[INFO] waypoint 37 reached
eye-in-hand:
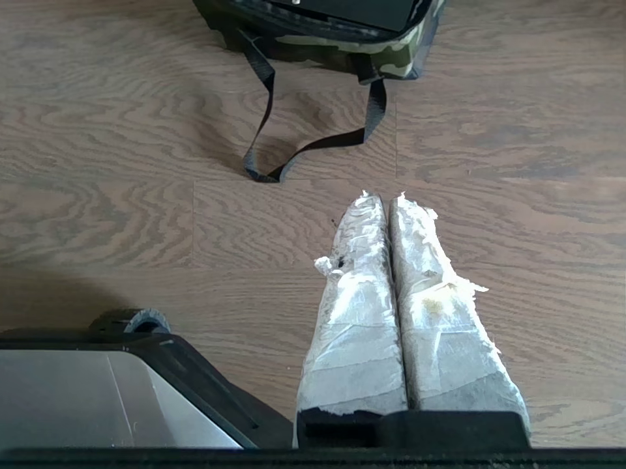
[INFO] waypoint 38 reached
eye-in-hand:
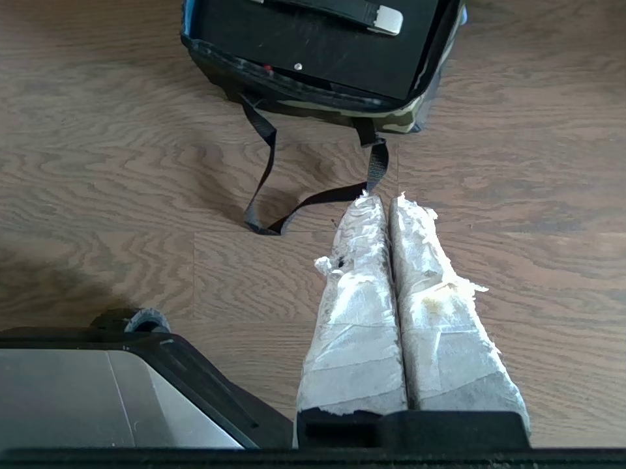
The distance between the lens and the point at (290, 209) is 608 mm.
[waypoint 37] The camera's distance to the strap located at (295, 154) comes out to 596 mm.
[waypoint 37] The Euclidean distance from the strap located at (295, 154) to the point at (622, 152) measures 457 mm.
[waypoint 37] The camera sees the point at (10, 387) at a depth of 392 mm.
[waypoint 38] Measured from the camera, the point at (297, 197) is 606 mm away.
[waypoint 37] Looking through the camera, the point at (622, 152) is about 542 mm away.
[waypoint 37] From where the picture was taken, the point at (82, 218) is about 658 mm away.
